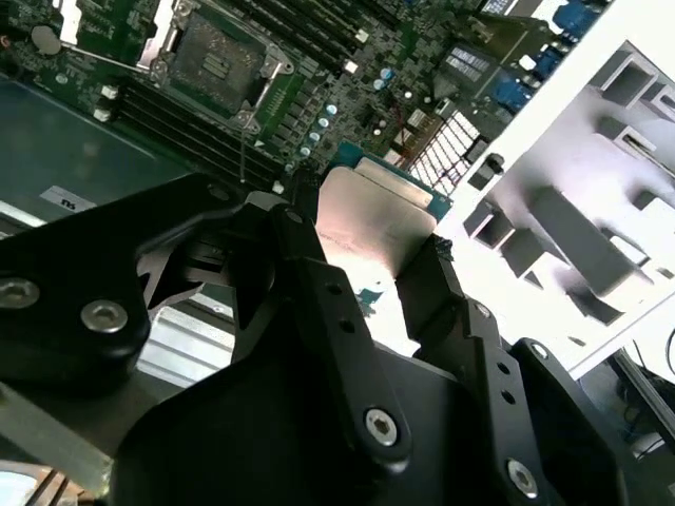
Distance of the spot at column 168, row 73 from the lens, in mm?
I'd say 319 mm.
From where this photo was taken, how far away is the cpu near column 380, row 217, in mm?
Roughly 146 mm.
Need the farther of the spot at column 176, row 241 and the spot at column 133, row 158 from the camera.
The spot at column 133, row 158 sits farther back.
